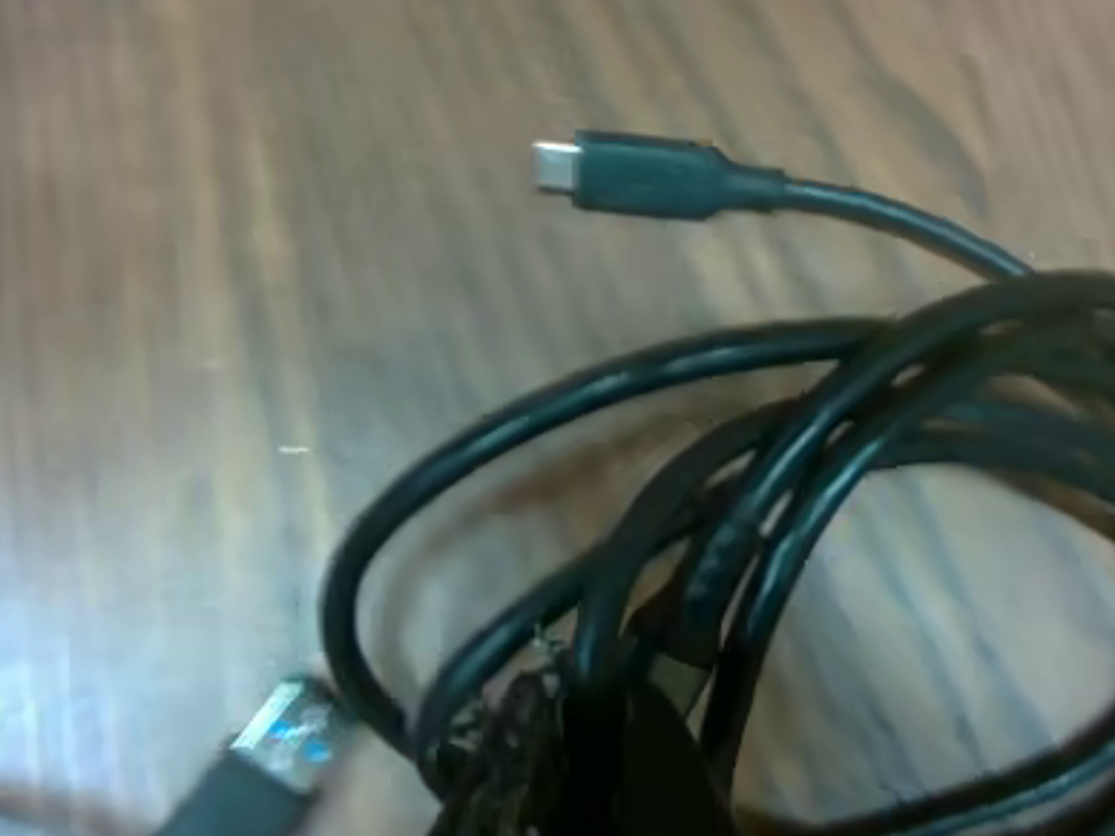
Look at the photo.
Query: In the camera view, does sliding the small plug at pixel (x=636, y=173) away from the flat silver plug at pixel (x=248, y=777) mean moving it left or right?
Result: right
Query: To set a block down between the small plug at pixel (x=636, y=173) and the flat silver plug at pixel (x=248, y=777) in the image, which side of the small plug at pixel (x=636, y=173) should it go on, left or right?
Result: left
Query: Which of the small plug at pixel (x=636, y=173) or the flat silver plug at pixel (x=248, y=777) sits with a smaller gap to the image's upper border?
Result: the small plug
